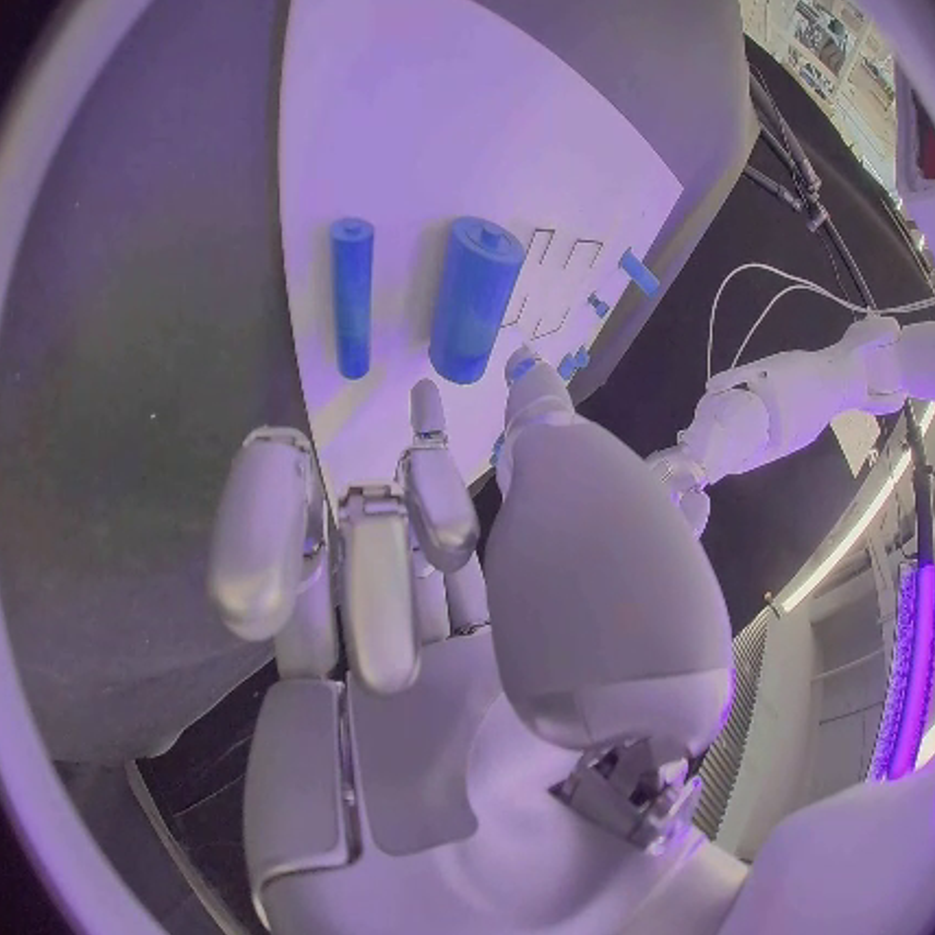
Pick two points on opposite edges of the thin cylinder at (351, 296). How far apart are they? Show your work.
True size ~ 4.9 cm
Edge pixels: (351, 219), (351, 379)
Apparent size = 379 - 219 = 160 px
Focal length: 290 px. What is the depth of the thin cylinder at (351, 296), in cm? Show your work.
Distance = focal length * true size / apparent size = 290 * 4.9 / 160 = 8.9 cm
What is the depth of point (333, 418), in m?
0.132
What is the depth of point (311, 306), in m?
0.088
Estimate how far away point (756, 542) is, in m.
0.836
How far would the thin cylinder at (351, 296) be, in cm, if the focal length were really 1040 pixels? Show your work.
Distance = focal length * true size / apparent size = 1040 * 4.9 / 160 = 31.9 cm
